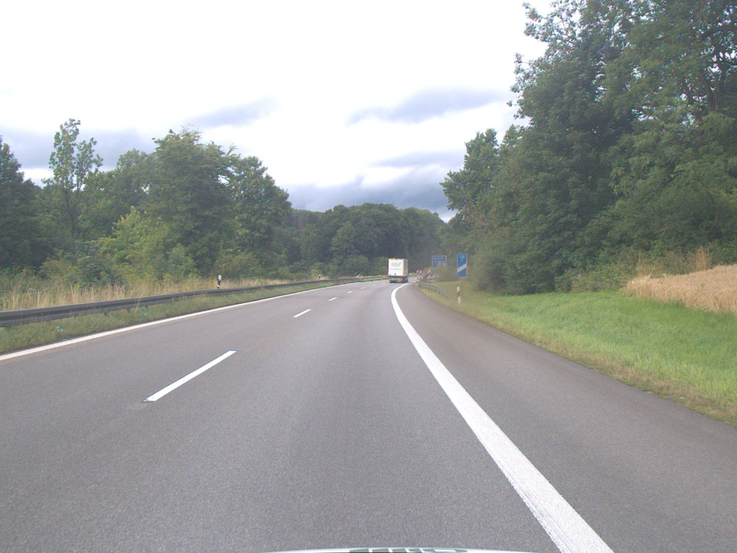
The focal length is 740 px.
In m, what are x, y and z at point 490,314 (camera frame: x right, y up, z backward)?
(4.39, -1.33, -26.87)

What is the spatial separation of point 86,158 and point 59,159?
2.60 m

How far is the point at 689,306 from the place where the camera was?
19242mm

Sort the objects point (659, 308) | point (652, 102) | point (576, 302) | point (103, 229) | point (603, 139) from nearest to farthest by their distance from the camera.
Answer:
point (659, 308), point (576, 302), point (652, 102), point (603, 139), point (103, 229)

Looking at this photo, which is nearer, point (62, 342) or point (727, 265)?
point (62, 342)

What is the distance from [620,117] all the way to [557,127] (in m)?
3.09

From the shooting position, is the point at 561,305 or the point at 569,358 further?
the point at 561,305

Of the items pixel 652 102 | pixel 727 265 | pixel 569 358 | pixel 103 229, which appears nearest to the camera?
pixel 569 358

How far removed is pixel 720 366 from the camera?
11703 mm

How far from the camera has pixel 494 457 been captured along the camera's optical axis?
6392 millimetres

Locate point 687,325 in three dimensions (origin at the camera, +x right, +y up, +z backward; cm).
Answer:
(701, -101, -1632)

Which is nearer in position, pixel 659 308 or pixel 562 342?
pixel 562 342

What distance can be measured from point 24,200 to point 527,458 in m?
72.6

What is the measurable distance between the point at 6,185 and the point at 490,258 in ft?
155

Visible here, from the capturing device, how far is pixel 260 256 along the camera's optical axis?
234 ft

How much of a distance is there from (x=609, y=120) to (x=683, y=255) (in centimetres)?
1156

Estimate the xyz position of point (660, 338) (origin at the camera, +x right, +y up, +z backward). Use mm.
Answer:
(5841, -1173, -14895)

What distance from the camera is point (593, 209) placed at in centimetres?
3680

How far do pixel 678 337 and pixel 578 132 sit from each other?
24383 millimetres

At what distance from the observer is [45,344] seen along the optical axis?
51.4ft

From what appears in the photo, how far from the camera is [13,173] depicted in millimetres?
68669

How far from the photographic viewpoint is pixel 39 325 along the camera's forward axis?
16.5 meters

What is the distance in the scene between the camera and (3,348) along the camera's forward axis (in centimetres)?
1410
